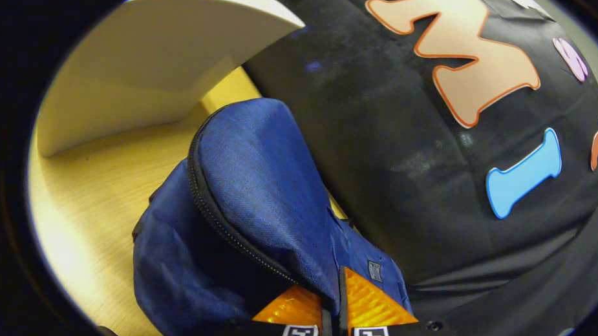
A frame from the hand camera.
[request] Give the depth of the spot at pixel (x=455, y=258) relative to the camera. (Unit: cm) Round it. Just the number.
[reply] 38
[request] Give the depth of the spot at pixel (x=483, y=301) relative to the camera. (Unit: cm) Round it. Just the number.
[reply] 35
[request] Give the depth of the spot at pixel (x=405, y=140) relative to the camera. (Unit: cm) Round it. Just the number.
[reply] 37
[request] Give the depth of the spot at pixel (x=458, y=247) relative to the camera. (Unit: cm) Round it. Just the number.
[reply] 37
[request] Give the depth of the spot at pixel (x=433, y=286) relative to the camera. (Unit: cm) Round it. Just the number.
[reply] 43
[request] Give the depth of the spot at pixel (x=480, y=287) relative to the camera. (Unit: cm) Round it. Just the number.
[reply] 36
